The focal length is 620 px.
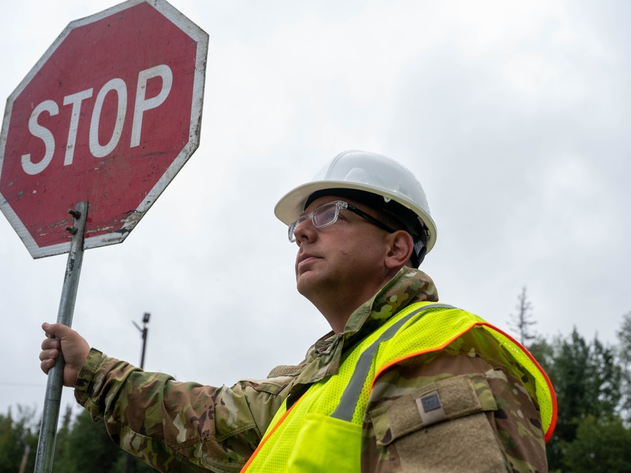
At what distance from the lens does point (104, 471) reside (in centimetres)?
3877

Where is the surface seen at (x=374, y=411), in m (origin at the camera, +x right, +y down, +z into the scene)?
(0.15, 0.44, 1.55)

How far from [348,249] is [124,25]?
1492 millimetres

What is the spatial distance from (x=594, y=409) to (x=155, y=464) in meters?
41.0

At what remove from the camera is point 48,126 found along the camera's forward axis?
115 inches

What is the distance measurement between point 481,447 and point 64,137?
7.57 feet

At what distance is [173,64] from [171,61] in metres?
0.02

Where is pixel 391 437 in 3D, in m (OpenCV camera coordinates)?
(0.18, 0.48, 1.46)

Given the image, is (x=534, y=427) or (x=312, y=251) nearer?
(x=534, y=427)

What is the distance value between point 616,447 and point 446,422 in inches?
1371

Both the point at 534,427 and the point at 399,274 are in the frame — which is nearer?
the point at 534,427

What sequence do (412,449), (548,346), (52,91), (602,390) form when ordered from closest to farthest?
(412,449)
(52,91)
(602,390)
(548,346)

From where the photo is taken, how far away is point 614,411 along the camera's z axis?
128 ft

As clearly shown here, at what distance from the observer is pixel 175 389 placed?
2.99 m

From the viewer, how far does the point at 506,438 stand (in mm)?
1467

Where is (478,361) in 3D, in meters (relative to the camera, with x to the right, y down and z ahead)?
(0.43, 0.33, 1.62)

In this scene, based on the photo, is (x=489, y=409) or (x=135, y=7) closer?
(x=489, y=409)

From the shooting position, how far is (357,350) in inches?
75.1

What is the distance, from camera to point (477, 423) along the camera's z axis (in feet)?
4.61

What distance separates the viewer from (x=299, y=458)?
1.56 metres

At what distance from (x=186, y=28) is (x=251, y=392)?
1.73 meters

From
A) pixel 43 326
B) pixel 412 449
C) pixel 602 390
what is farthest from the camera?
pixel 602 390

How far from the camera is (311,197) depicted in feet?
10.5
